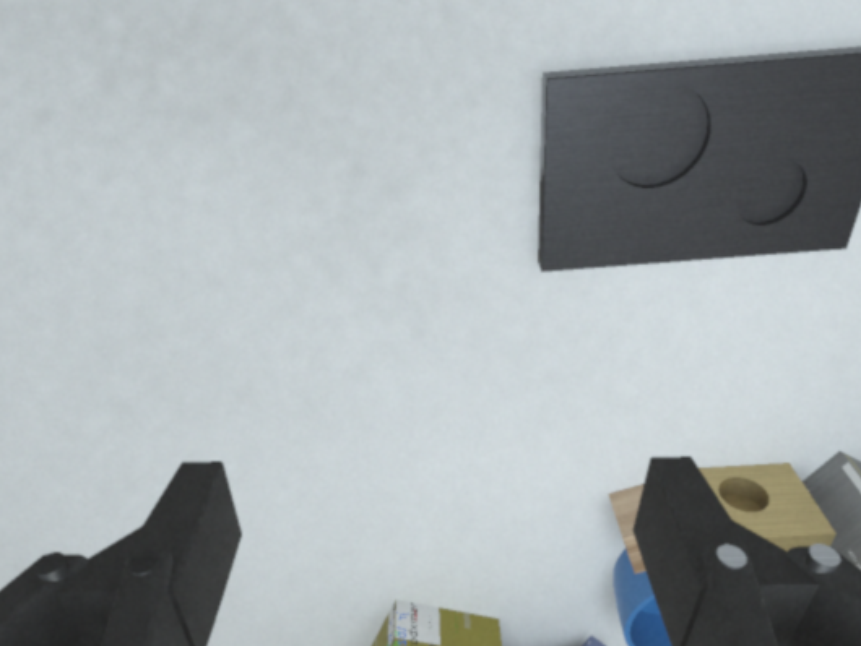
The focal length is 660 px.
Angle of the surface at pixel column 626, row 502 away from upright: 0°
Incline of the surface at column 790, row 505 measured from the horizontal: 90°
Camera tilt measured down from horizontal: 58°
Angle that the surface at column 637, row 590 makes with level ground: 89°
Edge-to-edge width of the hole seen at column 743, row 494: 0.03 metres
